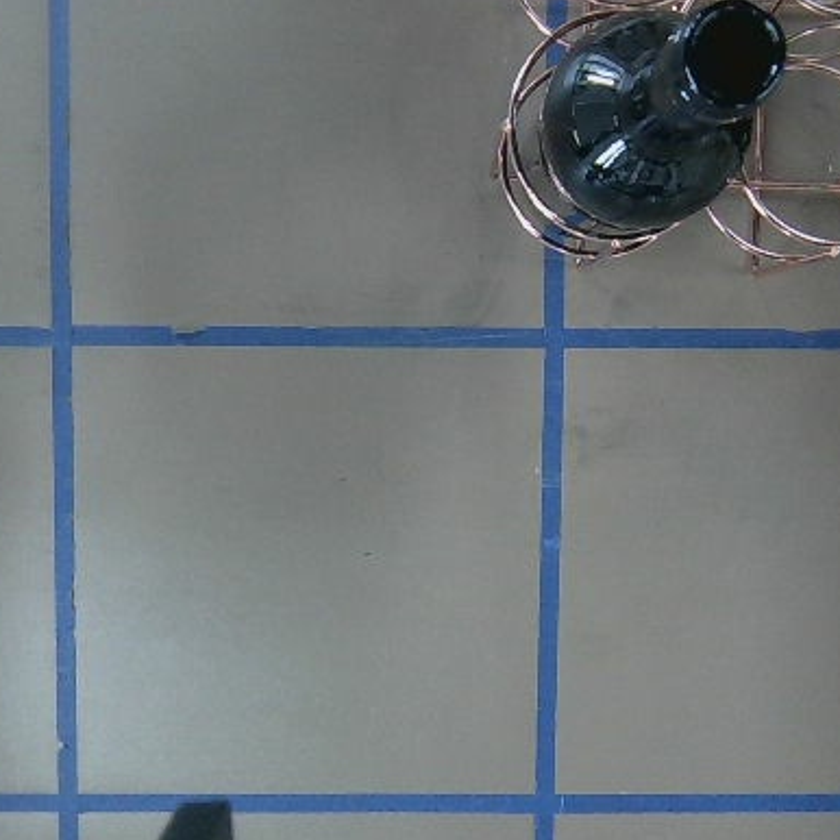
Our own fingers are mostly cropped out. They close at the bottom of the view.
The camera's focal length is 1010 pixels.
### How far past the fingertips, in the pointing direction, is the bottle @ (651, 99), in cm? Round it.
14 cm

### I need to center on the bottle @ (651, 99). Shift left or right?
right

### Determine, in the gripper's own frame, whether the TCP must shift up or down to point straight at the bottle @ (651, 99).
up

